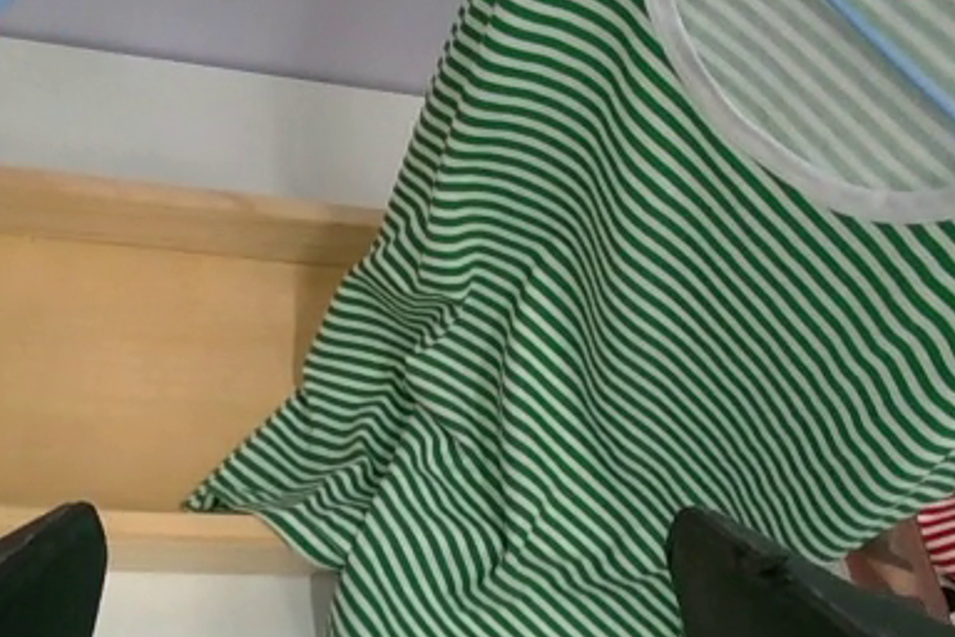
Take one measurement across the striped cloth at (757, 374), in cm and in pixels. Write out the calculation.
Physical span ≈ 31.6 cm
Edge pixels: (407, 157), (946, 491)
Span in pixels = sqrt((946 - 407)^2 + (491 - 157)^2) = 634 px
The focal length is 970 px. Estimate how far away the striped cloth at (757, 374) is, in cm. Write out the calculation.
Depth = focal length * physical span / span in pixels = 970 * 31.6 / 634 = 48.3 cm
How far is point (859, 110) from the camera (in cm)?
36.5
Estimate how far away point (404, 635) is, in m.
0.534
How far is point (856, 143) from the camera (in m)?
0.370
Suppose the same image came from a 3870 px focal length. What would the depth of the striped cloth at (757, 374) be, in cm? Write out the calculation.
Depth = focal length * physical span / span in pixels = 3870 * 31.6 / 634 = 192.9 cm
